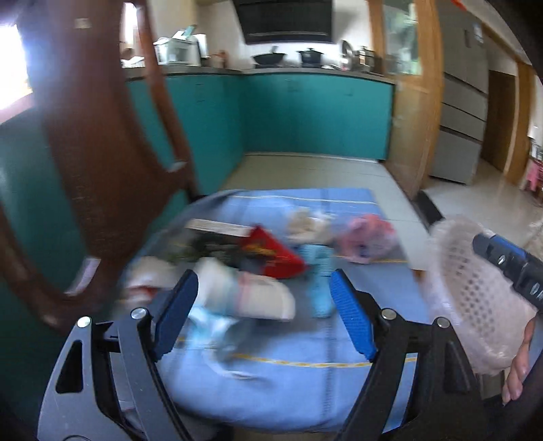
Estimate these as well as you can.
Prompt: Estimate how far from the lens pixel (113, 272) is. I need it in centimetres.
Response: 20.0 cm

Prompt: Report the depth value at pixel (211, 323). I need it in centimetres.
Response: 18.5 cm

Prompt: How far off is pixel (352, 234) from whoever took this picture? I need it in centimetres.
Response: 26.4 cm

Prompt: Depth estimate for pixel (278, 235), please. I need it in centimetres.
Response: 34.7 cm

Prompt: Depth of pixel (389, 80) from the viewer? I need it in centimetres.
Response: 116.8 cm

